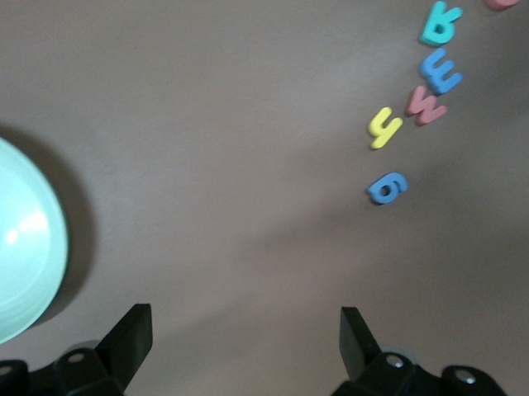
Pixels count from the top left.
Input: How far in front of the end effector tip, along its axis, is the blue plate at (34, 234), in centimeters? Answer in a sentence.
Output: For the fingertips to be even with the blue plate at (34, 234), the arm must advance 12.5 cm.
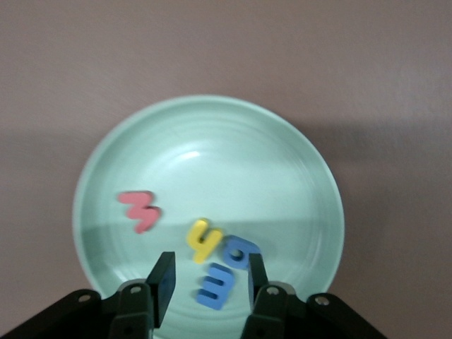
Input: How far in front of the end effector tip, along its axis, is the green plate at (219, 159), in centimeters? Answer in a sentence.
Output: For the fingertips to be even with the green plate at (219, 159), the arm must advance 5.6 cm.
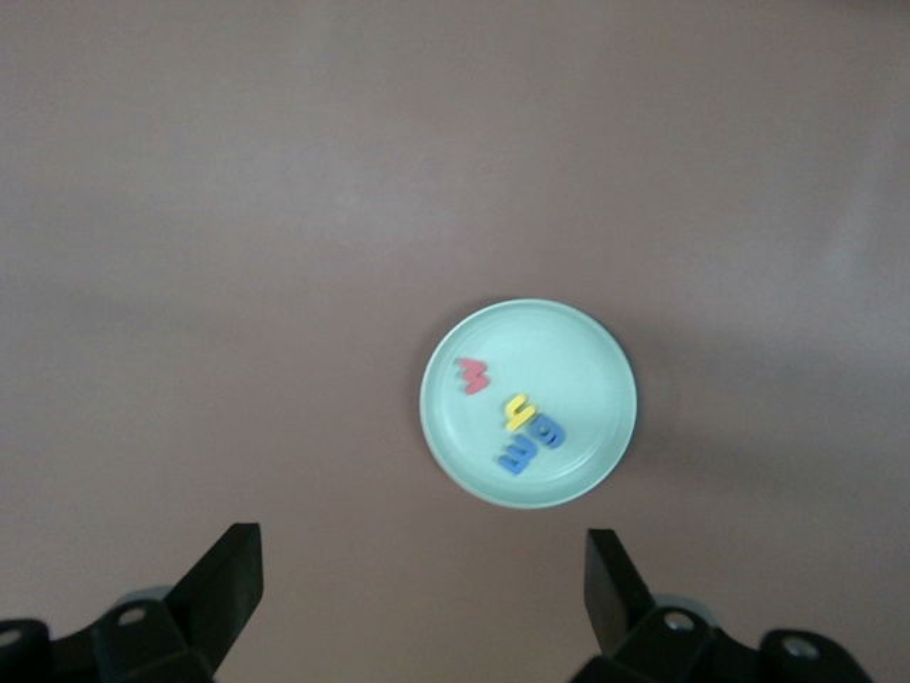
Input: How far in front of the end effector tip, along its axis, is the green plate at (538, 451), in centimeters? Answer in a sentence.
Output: For the fingertips to be even with the green plate at (538, 451), the arm must advance 37.1 cm.
